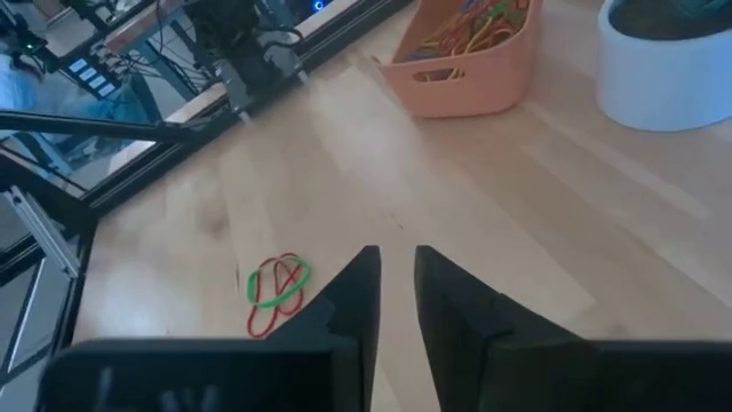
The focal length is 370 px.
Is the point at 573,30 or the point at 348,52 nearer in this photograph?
the point at 573,30

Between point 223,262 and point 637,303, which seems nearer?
point 637,303

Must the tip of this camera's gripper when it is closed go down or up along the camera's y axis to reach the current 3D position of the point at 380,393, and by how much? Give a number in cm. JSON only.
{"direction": "down", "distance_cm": 10.8}

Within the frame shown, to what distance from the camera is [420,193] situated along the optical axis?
1.105ft

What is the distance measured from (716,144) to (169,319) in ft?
1.59

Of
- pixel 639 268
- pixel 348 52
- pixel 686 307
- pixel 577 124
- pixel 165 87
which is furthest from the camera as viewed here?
pixel 165 87

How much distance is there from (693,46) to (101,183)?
73.8 cm

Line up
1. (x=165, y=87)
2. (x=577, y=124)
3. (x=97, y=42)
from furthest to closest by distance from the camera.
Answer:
(x=165, y=87)
(x=97, y=42)
(x=577, y=124)

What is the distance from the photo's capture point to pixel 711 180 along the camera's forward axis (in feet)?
0.78

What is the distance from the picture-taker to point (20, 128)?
0.47m

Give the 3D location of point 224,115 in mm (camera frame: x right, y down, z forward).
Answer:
(-212, -136, 564)

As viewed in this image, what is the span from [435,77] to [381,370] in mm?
242

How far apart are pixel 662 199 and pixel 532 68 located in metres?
0.18

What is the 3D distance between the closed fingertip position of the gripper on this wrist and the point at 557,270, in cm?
18.3

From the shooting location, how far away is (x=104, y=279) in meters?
0.48

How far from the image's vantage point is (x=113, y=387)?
3.5 cm

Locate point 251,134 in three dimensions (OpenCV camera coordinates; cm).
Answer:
(-16.3, -10.1, 53.7)

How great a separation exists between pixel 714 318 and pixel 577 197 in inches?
4.08

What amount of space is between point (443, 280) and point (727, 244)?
23.6 centimetres

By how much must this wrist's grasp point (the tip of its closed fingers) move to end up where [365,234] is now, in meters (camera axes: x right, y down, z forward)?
(-0.009, 0.008, 0.227)

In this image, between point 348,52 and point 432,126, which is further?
point 348,52

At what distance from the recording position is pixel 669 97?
0.816 feet

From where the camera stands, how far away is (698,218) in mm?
229

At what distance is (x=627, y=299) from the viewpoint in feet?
0.72

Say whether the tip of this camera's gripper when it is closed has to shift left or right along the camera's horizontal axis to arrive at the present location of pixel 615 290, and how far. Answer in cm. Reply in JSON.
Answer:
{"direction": "right", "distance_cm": 14.3}

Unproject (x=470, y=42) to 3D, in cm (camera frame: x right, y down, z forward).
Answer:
(10.6, -16.0, 36.7)

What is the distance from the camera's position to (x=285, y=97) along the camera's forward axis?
1.825ft
